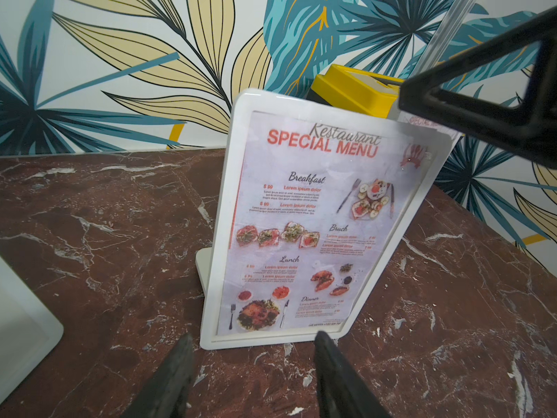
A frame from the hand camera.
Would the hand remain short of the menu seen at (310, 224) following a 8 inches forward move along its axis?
no
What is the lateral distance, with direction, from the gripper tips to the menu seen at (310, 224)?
right: 1.8 inches
